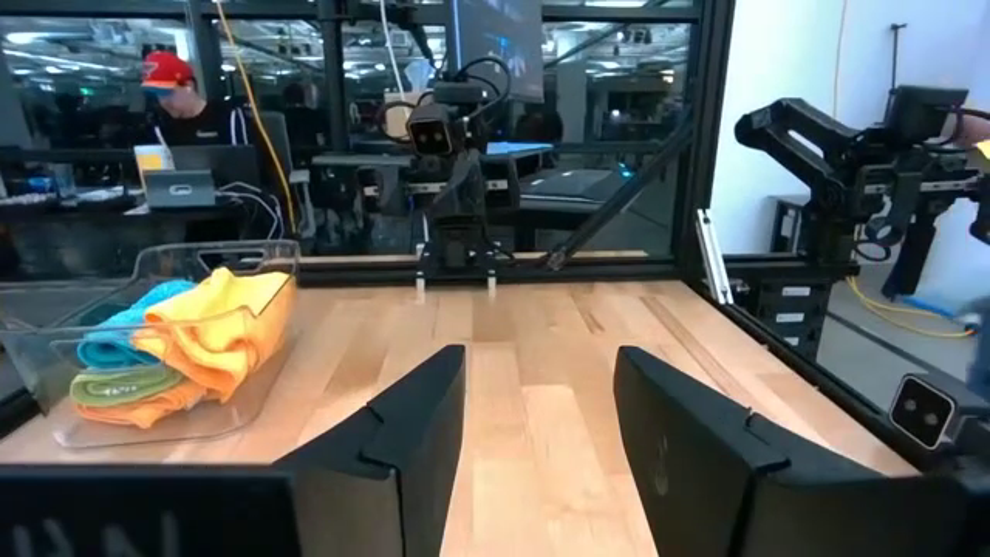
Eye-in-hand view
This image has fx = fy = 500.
is the gripper right of the teal-blue towel @ x=105, y=344
Yes.
How far forward until the jaws are level with the teal-blue towel @ x=105, y=344 in centimetres?
About 24.3 centimeters.
